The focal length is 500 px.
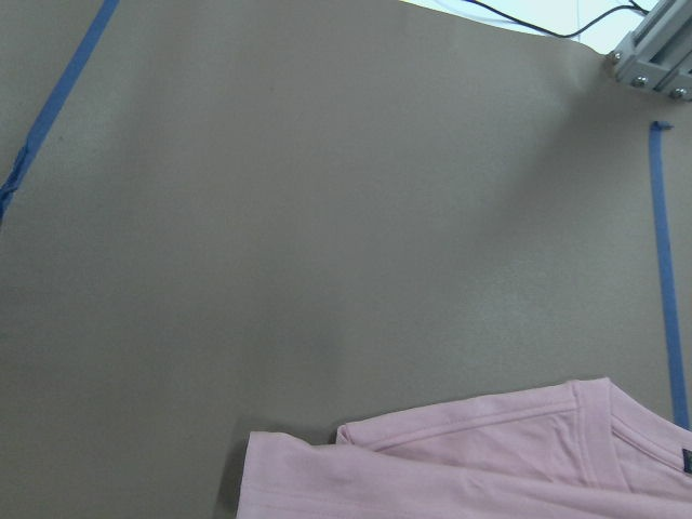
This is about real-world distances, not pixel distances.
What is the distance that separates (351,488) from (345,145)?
0.203 metres

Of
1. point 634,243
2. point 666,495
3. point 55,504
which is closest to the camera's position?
point 55,504

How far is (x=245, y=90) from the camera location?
330 mm

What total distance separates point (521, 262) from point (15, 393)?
0.927 ft

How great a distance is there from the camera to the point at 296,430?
251 mm

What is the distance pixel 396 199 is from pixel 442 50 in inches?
5.45

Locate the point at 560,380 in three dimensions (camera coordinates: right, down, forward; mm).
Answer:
(121, 67, 284)

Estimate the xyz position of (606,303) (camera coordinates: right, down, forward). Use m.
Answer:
(0.160, 0.025, 0.309)

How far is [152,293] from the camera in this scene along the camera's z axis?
0.876 feet

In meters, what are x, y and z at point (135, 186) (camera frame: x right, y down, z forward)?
(-0.122, -0.044, 0.290)

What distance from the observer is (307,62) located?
0.349m

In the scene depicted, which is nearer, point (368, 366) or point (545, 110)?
point (368, 366)

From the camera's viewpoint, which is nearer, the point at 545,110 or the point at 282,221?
the point at 282,221

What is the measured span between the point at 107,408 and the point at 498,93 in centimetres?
32.2

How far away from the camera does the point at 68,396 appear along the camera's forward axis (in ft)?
0.788

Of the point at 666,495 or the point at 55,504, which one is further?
the point at 666,495

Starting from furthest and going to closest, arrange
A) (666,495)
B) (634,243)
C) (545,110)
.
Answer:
(545,110), (634,243), (666,495)

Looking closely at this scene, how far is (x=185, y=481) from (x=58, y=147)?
201 millimetres

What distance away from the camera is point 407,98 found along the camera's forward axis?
0.350 meters

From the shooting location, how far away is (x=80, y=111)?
304mm

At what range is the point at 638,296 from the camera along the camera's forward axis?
1.033 feet

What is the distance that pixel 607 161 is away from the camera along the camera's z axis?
1.170 ft

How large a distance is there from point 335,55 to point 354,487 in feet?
0.914
